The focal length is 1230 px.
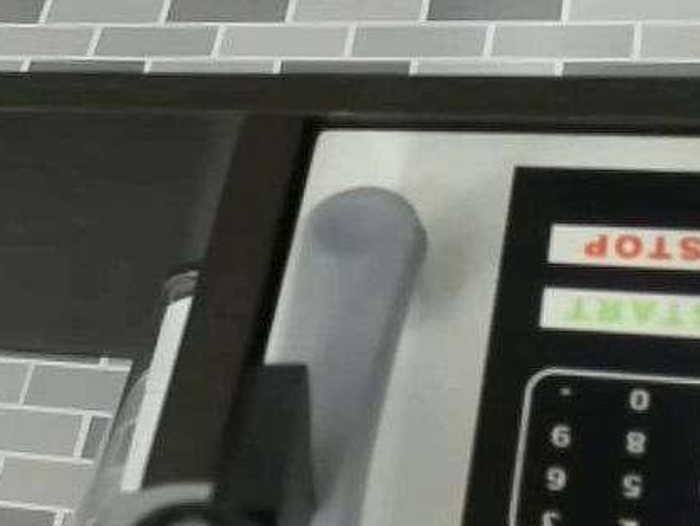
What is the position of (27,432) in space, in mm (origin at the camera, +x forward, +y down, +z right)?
(356, 48, -91)

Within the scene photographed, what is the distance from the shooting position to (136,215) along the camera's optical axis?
0.277 metres

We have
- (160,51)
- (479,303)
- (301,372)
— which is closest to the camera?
(301,372)

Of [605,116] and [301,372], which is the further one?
[605,116]

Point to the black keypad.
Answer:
[640,424]

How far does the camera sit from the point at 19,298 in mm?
333

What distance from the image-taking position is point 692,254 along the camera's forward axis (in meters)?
0.194

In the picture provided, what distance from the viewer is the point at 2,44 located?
438 millimetres

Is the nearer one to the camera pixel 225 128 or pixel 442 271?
pixel 442 271

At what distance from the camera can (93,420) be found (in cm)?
35.3

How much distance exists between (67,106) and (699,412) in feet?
0.439

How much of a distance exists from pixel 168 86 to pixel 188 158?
0.017 meters

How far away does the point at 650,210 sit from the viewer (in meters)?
0.200

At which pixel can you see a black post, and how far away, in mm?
(254, 220), 216 mm

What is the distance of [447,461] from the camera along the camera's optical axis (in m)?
0.189

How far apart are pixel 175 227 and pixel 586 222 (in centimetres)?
11.0

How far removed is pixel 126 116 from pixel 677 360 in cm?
11.5

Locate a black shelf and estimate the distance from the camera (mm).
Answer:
(522,98), 215 mm

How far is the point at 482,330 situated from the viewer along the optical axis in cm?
19.7

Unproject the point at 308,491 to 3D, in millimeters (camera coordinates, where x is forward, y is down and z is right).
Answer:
(146, 27, -5)
